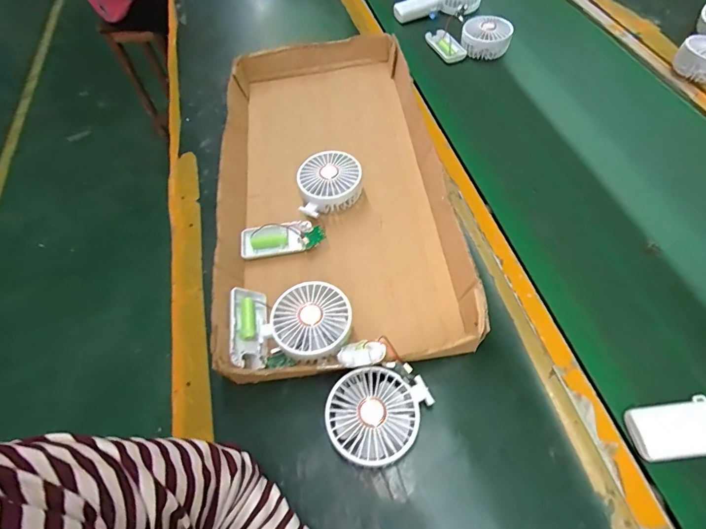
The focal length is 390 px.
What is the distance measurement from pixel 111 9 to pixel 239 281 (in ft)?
3.876

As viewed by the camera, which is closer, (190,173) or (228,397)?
(228,397)

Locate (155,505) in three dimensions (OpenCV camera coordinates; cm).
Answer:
(-12.2, 14.9, 24.0)

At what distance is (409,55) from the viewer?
71.1 centimetres

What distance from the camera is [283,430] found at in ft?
1.330

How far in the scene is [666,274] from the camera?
0.483 metres

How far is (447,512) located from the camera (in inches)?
13.96

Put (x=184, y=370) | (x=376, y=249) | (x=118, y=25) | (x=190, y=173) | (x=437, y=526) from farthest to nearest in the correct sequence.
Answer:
(x=118, y=25), (x=190, y=173), (x=376, y=249), (x=184, y=370), (x=437, y=526)

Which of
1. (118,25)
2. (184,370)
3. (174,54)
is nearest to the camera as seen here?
(184,370)

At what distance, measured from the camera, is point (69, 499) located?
0.193 meters

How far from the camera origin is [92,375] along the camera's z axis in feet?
4.634

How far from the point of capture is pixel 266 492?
1.079 feet

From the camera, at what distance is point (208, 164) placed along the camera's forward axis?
61.7cm

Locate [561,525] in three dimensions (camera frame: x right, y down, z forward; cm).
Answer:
(18.2, 22.8, 33.9)

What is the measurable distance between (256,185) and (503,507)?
1.620 feet

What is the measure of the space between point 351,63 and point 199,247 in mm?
433

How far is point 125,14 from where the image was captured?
1.221 meters

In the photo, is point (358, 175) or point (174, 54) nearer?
point (358, 175)

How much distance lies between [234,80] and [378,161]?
0.864 feet

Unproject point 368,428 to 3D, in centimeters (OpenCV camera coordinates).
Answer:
(1.4, 15.1, 35.7)

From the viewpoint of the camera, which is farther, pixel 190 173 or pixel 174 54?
pixel 174 54

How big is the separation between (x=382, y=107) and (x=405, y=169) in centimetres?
16.0

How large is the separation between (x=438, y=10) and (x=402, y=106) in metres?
0.363
